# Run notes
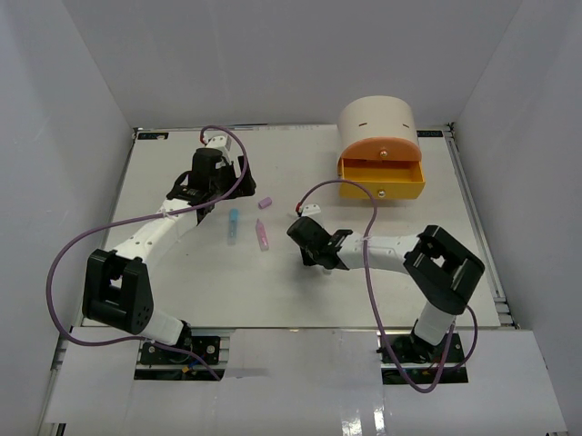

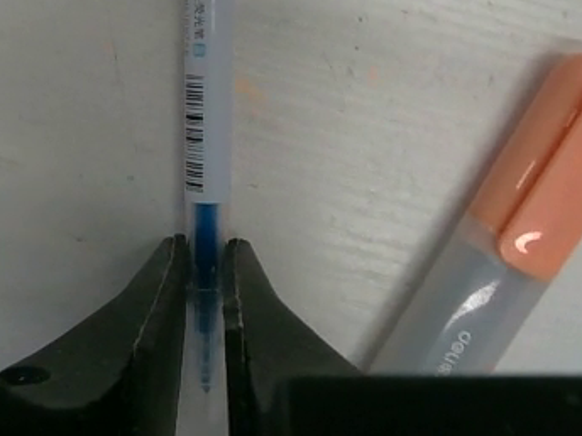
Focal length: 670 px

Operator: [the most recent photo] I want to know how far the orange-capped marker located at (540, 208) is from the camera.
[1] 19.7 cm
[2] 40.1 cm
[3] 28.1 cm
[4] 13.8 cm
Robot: [4] 13.8 cm
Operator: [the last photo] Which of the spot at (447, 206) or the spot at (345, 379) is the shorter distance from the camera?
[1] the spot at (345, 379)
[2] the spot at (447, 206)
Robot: [1] the spot at (345, 379)
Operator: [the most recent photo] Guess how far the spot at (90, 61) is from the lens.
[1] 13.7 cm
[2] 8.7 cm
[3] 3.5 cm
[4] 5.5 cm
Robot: [1] 13.7 cm
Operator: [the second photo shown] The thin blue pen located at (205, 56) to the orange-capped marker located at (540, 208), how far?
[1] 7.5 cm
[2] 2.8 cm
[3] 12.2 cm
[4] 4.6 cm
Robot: [1] 7.5 cm
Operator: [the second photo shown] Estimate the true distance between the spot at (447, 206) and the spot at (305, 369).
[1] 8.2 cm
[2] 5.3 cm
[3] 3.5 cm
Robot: [1] 8.2 cm
